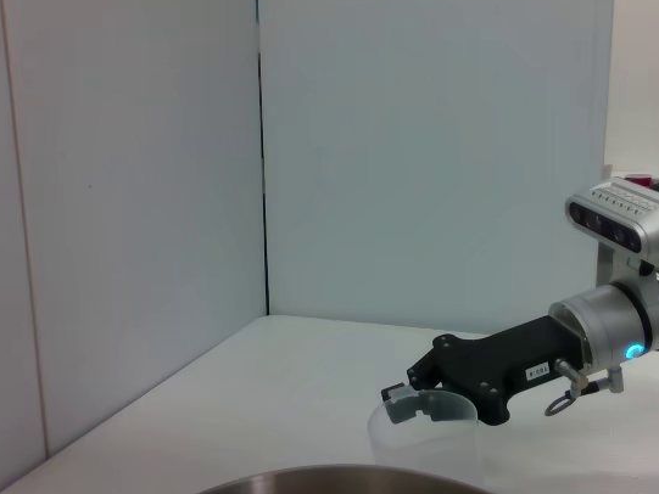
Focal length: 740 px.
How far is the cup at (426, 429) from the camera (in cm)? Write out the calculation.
Physical size ≈ 7.2 cm
Edges: (370, 417), (475, 440)
Apparent size = sqrt((475 - 370)^2 + (440 - 417)^2) = 107 px
Depth = focal length * physical size / apparent size = 740 * 7.2 / 107 = 49.8 cm
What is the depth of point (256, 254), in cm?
94.6
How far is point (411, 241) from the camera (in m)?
0.90
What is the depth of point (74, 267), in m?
0.62
